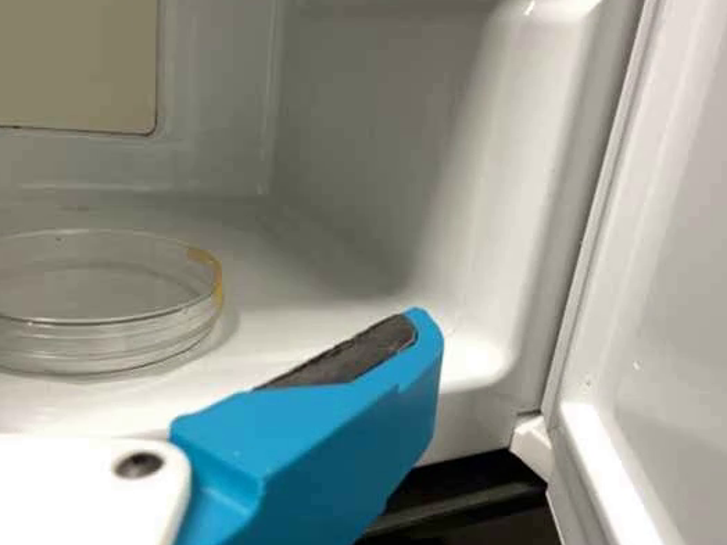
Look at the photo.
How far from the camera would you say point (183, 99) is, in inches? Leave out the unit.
15.5
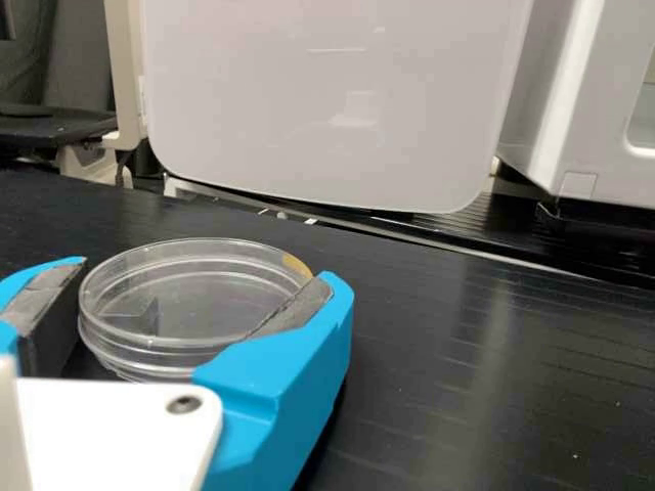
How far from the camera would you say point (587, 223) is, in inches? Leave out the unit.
11.9
